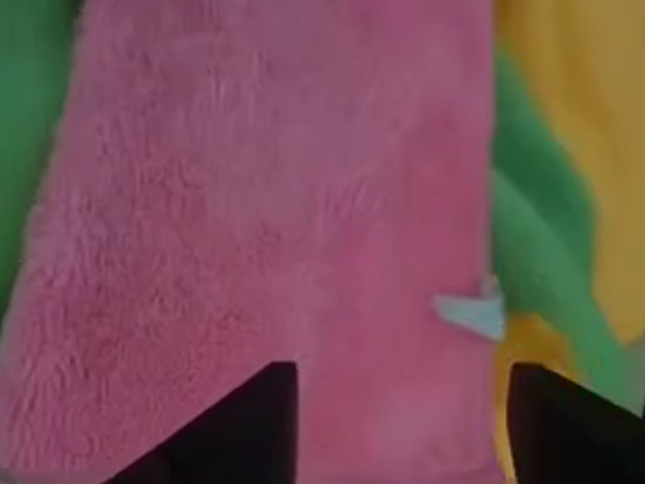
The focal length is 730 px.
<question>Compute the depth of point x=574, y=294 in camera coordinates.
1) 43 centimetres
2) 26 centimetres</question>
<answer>2</answer>
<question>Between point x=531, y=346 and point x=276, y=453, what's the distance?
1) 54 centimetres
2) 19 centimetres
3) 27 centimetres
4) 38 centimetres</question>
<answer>2</answer>
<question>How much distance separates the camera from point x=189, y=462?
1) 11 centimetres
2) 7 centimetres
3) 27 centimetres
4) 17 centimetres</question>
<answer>2</answer>
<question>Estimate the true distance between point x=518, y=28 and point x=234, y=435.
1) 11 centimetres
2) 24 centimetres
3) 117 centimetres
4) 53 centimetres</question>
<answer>2</answer>
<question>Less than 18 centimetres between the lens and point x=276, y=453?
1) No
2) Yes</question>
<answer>2</answer>
